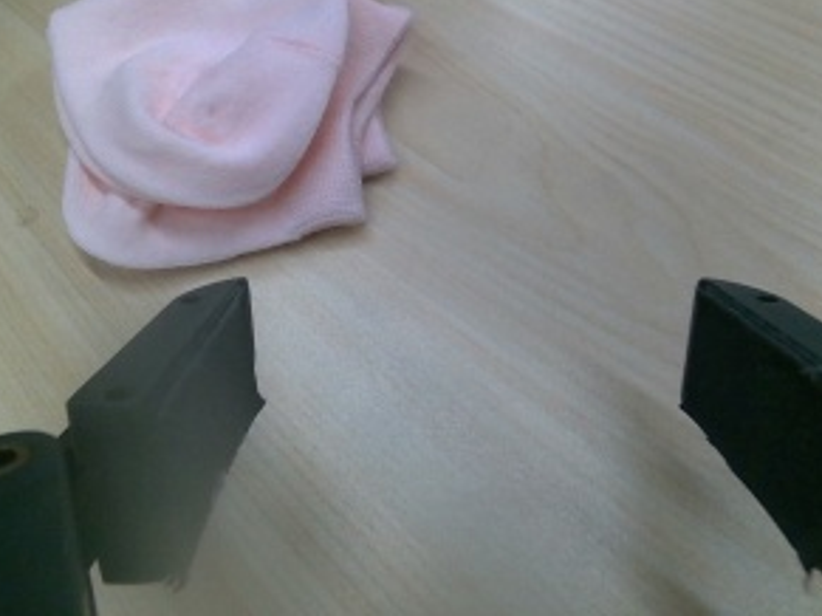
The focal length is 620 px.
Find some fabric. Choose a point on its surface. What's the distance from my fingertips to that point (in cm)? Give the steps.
Where the fingertips would meet: at (465, 312), depth ≈ 11.2 cm
Fabric: at (258, 83), depth ≈ 13.8 cm
Forward = object depth - fingertip depth = 13.8 - 11.2 = 2.6 cm
Right of the fingertips ≈ -4.4 cm
Down from the fingertips ≈ -5.0 cm
Straight-line distance = √(forward² + right² + down²) = √(2.6² + (-4.4)² + (-5.0)²) = 7.1 cm
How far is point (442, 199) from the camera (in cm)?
15.0
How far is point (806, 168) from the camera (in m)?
0.148
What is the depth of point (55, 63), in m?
0.164
